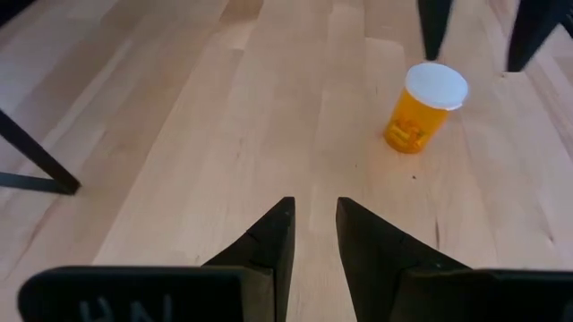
The z-distance from the camera to the surface at <109, 148> is 24.2 centimetres.
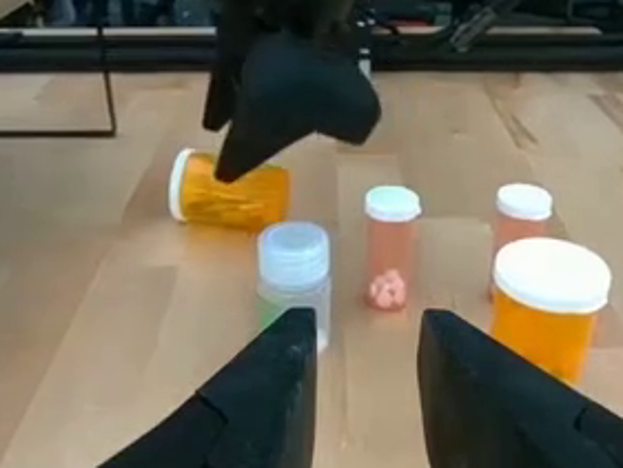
The z-distance from the camera to the surface at <198, 251> is 41.5 centimetres.
